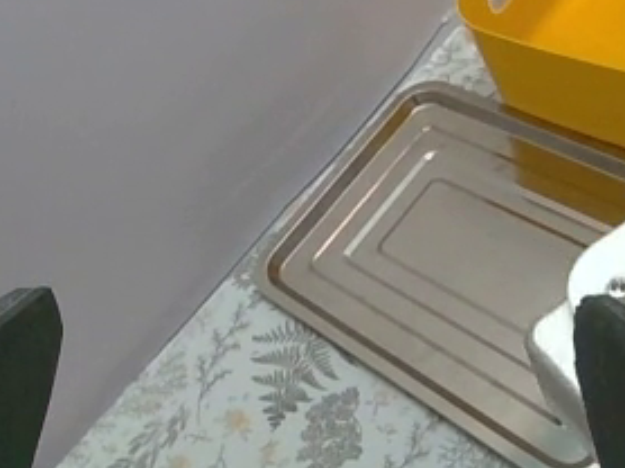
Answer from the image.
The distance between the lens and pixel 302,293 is 75.5 centimeters.
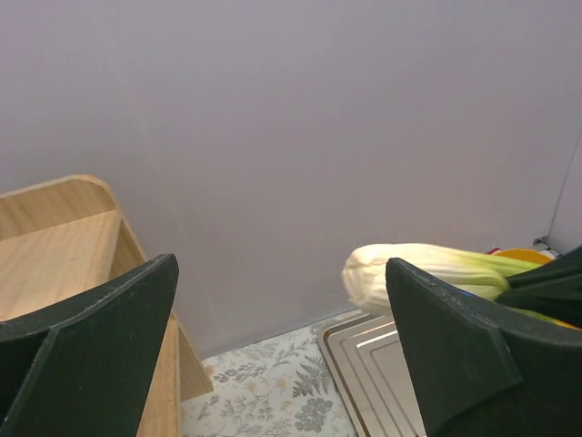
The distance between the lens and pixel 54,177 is 50.5 centimeters.
